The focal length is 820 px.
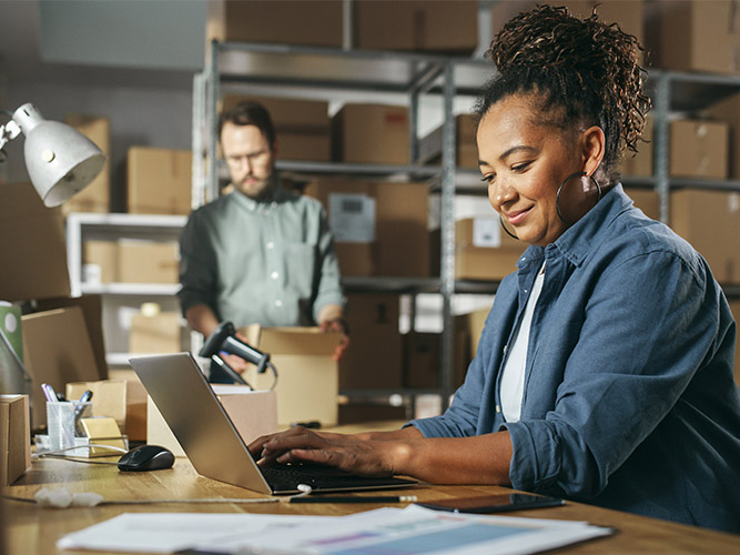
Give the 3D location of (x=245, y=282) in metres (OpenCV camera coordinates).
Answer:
(-0.42, 0.02, 2.80)

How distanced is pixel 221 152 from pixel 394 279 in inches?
34.5

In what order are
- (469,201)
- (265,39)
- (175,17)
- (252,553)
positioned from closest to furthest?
(252,553) < (265,39) < (175,17) < (469,201)

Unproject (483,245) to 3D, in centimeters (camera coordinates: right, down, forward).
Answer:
(48, -13, 350)

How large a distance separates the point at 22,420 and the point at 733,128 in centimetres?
345

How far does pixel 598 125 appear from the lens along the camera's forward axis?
116 centimetres

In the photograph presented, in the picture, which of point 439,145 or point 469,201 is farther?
point 469,201

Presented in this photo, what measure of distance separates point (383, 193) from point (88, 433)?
2.21 meters

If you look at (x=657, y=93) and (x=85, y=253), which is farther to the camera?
(x=85, y=253)

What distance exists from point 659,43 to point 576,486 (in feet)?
10.8

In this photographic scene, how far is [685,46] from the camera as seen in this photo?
3.60 meters

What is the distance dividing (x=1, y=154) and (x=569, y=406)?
118cm

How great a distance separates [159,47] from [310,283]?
2699 millimetres

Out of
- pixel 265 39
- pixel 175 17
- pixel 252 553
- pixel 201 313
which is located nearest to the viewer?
pixel 252 553

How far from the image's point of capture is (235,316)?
2.73 m

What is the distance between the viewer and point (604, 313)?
981 mm

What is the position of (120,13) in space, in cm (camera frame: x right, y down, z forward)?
(-143, -151, 475)

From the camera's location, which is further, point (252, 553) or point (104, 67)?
point (104, 67)

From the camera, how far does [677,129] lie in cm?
360

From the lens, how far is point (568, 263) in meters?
1.12

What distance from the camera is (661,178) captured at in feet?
11.8

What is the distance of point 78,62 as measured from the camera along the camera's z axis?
4.79 metres

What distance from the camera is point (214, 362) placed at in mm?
1723
